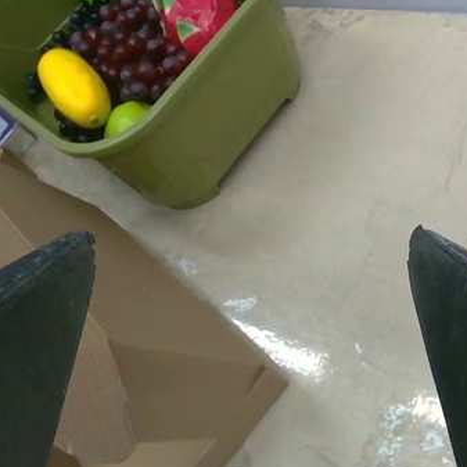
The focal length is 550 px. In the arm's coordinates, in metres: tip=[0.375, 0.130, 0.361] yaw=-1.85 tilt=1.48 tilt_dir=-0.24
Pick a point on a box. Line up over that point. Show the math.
Box: at (179, 151)
Going straight down, the gripper lands at: (409, 432)
Error right in the image ≈ -0.156 m
Error up in the image ≈ 0.224 m
Image right, in the arm's axes = (cos(yaw), sin(yaw)) = (cos(-1.85), sin(-1.85)) = (-0.276, -0.961)
Image up, in the arm's axes = (-sin(yaw), cos(yaw)) = (0.961, -0.276)
Move = error right · image right + error up · image up = -0.156 · (-0.276, -0.961) + 0.224 · (0.961, -0.276) = (0.258, 0.088) m
Goal = tip + move = (0.375, 0.130) + (0.258, 0.088) = (0.633, 0.218) m
Distance to move = √(0.258² + 0.088²) = 0.273 m
Lined up already (within 0.02 m)? 0.273 ≥ 0.02, so no
